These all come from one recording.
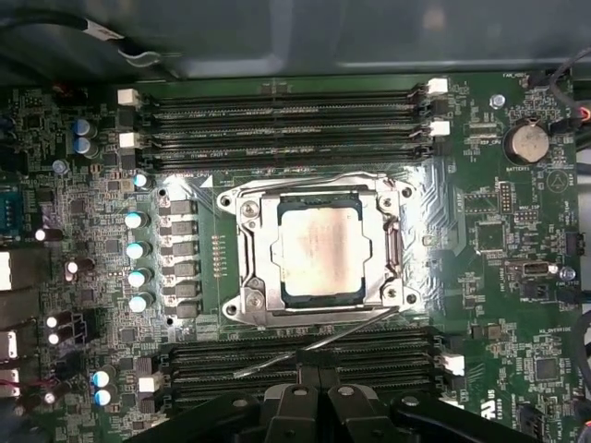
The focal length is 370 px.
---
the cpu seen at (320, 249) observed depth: 18.5 centimetres
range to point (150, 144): 17.8 centimetres
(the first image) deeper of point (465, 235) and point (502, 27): point (465, 235)
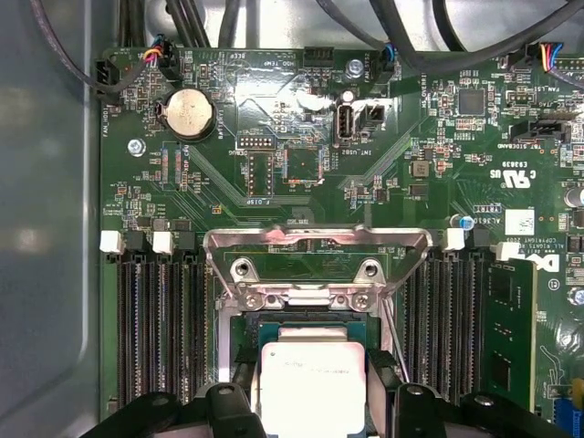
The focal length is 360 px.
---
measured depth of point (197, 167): 15.9 centimetres
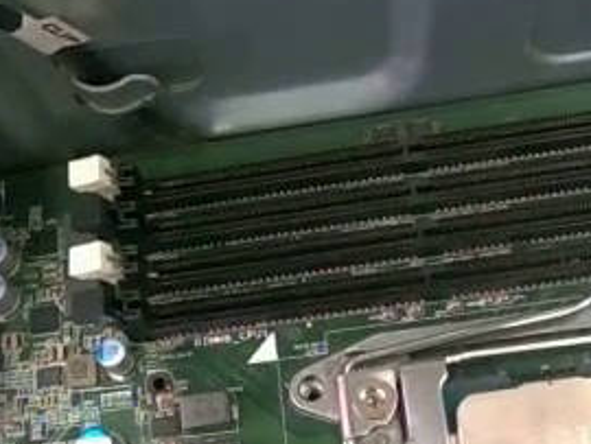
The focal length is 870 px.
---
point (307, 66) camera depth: 19.5 centimetres
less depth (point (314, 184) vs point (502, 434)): point (502, 434)
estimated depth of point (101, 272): 17.9 centimetres
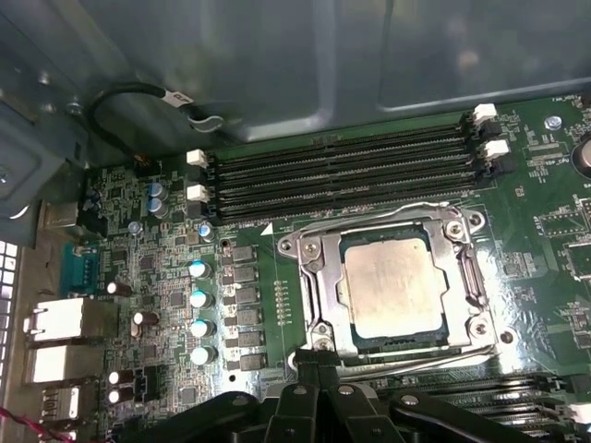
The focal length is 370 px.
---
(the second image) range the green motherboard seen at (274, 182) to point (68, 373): 11.3 centimetres
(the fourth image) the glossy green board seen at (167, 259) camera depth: 19.5 centimetres
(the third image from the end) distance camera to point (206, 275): 15.9 centimetres
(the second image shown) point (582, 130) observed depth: 16.0 centimetres
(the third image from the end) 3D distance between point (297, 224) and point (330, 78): 6.6 centimetres
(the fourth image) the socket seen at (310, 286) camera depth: 17.8 centimetres
